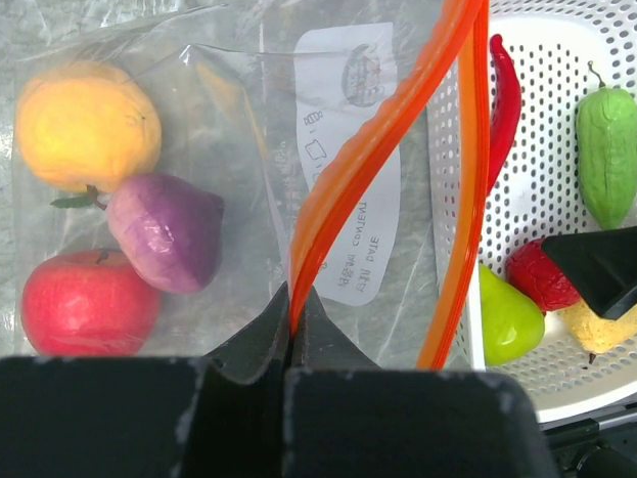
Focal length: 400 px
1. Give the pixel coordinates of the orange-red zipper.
(369,165)
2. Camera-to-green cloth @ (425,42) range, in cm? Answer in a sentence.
I can't find the green cloth in this picture.
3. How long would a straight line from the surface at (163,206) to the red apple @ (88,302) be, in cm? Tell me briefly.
Estimated: 7 centimeters.
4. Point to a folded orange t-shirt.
I'd need a view that shows the folded orange t-shirt, and this one doesn't.
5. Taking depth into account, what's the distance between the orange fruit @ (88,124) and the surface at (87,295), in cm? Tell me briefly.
About 10 centimeters apart.
